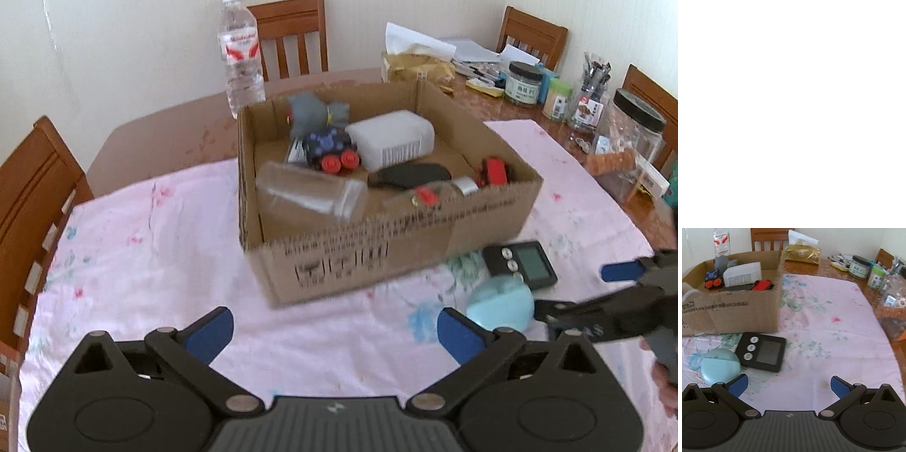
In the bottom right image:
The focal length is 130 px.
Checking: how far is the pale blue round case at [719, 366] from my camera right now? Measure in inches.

5.1 inches

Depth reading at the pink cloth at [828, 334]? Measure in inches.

8.0 inches

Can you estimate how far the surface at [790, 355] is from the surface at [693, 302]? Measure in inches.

6.1 inches

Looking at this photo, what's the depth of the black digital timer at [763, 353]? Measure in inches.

6.5 inches

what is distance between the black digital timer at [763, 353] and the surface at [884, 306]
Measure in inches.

11.0 inches

